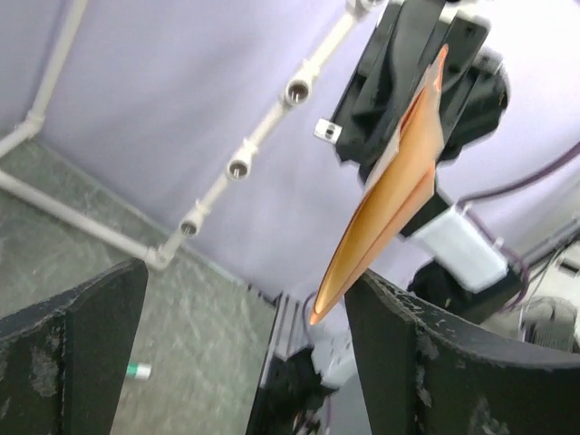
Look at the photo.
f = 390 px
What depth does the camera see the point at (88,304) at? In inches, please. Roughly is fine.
4 in
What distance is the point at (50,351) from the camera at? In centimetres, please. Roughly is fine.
8 cm
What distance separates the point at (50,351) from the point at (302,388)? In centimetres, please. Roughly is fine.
61 cm
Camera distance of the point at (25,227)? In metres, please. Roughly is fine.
0.64 m
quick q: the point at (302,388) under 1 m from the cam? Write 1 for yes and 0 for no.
1
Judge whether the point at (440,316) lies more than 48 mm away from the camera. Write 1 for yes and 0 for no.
1
